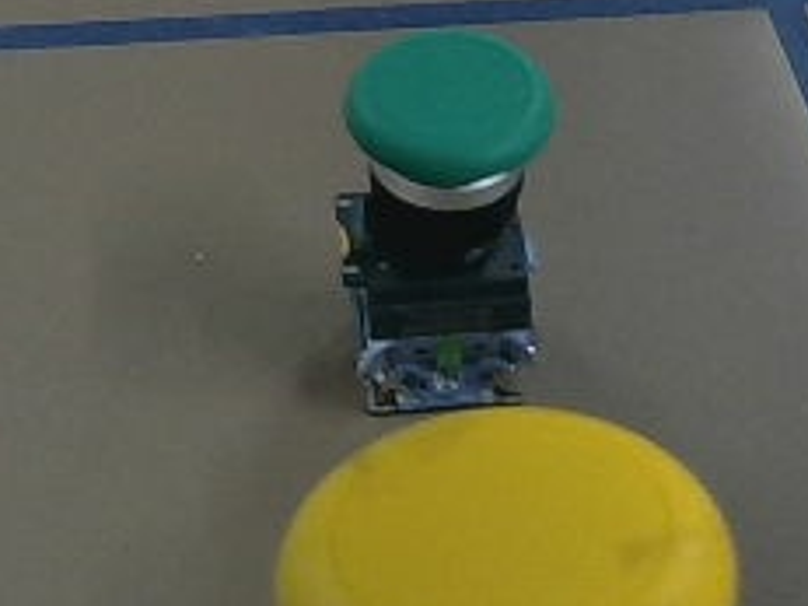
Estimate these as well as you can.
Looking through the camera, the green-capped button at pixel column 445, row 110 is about 292 millimetres away.
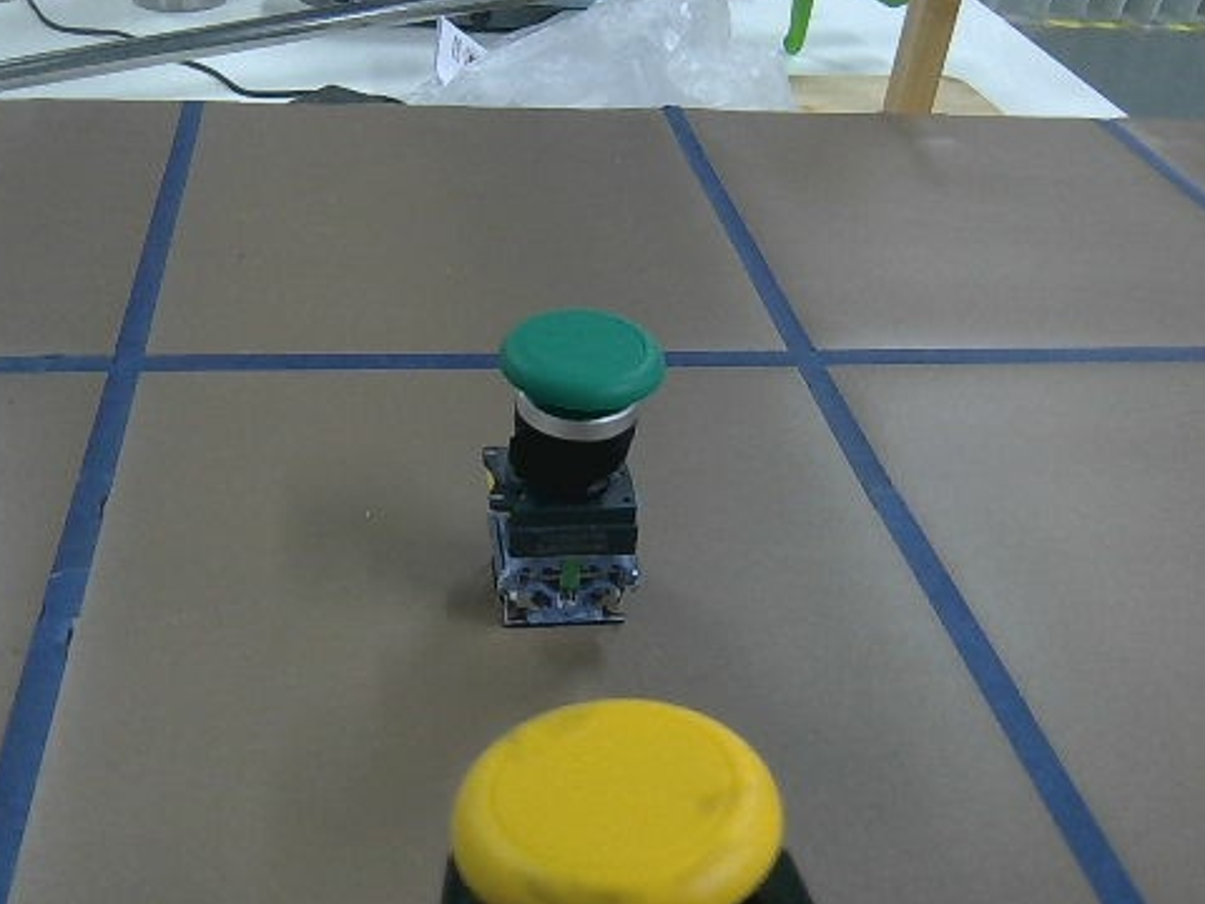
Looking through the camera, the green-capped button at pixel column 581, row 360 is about 266 millimetres away.
